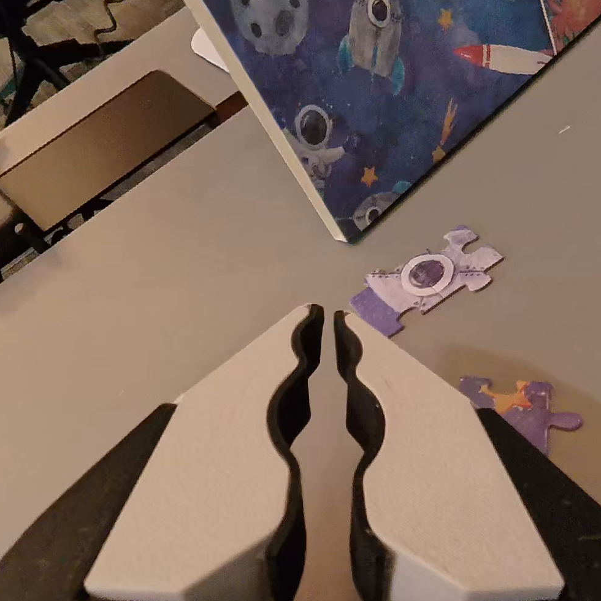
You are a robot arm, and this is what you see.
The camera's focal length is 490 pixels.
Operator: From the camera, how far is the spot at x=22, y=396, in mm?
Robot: About 250 mm
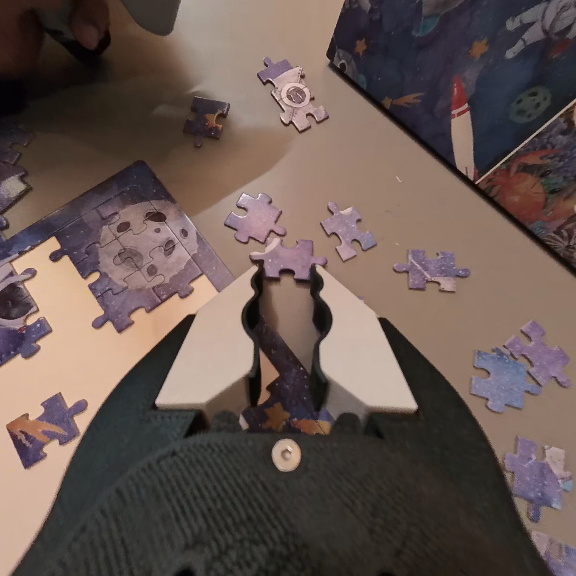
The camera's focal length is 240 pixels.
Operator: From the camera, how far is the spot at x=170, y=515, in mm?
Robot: About 42 mm
